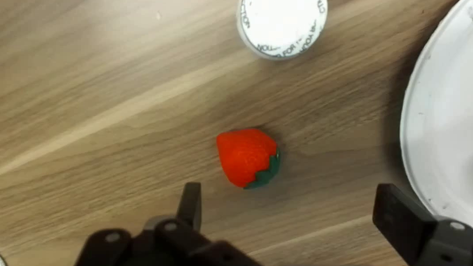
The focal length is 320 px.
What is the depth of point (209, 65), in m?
0.240
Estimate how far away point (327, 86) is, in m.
0.238
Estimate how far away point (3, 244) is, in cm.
31.3
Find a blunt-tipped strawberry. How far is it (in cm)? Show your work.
Position in the image: (246, 157)
Edge pixels: (244, 128), (256, 187)
Size in the image = √((256 - 244)² + (187 - 128)²) = 60 px
Physical size ≈ 4.2 cm
Distance = focal length · physical size / size in the image = 320 · 4.2 / 60 = 22.4 cm
